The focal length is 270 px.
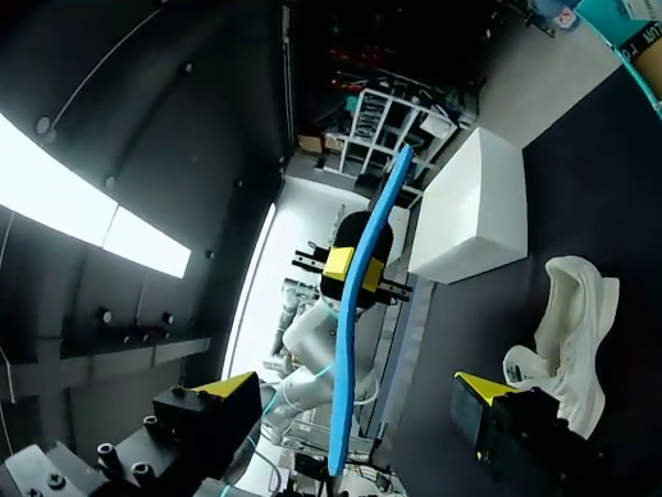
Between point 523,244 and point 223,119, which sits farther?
point 223,119

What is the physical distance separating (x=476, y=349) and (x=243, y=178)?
5.436 meters

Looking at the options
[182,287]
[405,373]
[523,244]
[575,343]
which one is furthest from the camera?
[182,287]

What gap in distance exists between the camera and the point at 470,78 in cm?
285.5

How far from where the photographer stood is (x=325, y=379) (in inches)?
16.77

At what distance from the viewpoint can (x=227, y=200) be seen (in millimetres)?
4817

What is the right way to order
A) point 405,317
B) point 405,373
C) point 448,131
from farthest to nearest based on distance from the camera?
point 448,131 → point 405,317 → point 405,373

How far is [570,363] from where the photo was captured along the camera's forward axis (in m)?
0.190

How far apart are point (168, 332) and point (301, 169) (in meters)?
3.895

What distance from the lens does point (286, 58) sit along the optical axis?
10.497 feet

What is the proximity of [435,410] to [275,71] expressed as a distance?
4.264 metres

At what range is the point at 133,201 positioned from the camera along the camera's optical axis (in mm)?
2355

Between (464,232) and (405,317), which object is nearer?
(464,232)

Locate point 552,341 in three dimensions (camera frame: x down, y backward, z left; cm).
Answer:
(11.5, -25.0, -29.1)

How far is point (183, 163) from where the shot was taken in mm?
3103

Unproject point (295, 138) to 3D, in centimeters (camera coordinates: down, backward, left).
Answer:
(-225.1, -518.2, 76.2)

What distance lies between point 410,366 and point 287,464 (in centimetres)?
467.0

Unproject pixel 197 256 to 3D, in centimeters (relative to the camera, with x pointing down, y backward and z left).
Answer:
(8.9, -425.2, 230.3)

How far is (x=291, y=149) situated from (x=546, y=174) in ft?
17.861

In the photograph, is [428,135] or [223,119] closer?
[223,119]

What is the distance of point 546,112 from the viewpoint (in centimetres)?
132.4

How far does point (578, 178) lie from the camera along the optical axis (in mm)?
328

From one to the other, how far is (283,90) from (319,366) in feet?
14.814
